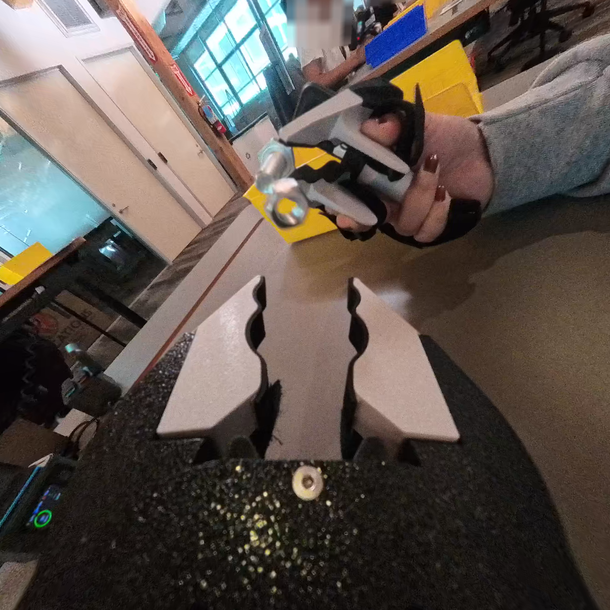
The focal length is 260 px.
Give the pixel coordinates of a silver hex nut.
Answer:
[287, 208]

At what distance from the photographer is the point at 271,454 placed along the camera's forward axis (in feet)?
0.64

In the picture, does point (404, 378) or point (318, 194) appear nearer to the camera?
point (404, 378)

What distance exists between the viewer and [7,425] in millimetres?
1294

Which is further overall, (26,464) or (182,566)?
(26,464)

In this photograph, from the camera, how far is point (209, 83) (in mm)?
4620

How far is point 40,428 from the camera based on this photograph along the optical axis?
37.9cm

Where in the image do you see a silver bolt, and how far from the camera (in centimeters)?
(272,165), 11.4 centimeters

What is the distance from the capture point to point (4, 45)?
2.71 metres

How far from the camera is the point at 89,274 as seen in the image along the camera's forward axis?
3261 millimetres

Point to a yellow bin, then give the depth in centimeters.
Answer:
[439,76], 35.1 centimeters

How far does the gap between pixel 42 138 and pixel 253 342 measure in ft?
14.79

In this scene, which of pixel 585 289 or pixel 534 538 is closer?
pixel 534 538

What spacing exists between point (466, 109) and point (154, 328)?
22.26 inches

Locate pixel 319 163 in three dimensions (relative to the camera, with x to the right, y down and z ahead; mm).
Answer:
(17, -164, 297)

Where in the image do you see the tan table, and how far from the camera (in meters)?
(495, 330), 0.171 meters

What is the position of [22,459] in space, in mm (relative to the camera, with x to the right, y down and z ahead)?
(-381, 209, 345)

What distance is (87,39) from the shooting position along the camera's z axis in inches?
129.75

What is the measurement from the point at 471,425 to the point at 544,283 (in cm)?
17.0

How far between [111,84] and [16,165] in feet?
5.58

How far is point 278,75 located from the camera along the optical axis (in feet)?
5.07

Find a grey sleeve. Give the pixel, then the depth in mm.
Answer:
(544, 132), 174 mm
